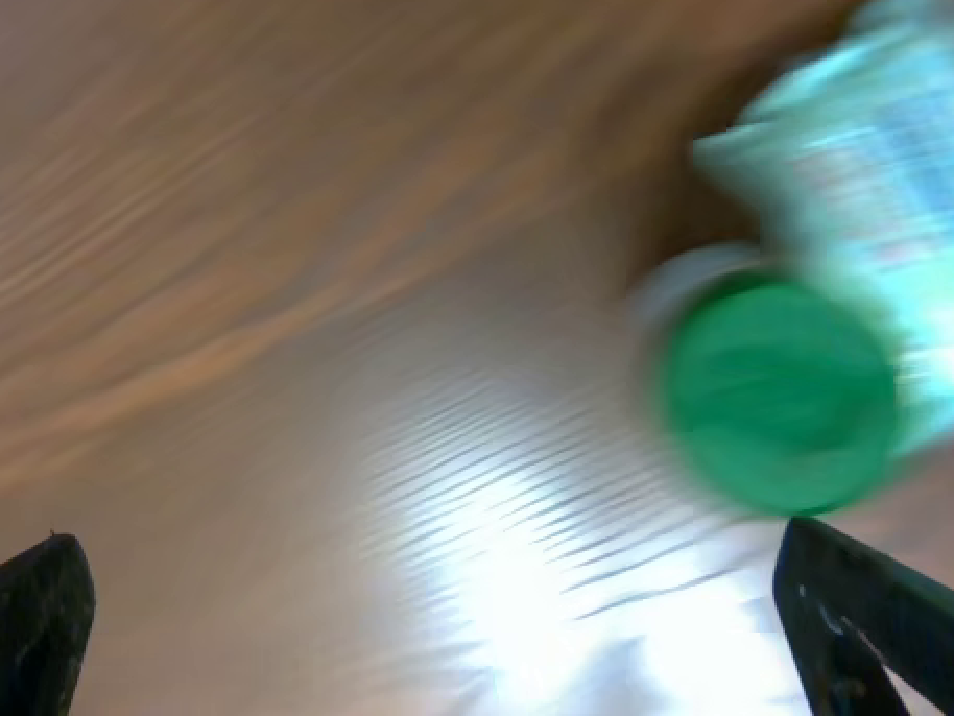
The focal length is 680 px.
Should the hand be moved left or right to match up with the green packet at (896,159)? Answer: I'm going with right.
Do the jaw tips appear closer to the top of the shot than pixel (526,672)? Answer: Yes.
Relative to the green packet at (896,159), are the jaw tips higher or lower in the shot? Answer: The jaw tips are lower in the shot.
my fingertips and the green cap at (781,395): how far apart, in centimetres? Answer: My estimate: 13.3 cm.
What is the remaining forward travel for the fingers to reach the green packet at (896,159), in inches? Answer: 6.2 in or so.
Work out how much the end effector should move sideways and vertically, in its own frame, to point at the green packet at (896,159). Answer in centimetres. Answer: You'd move 15.8 cm to the right and 3.2 cm up.
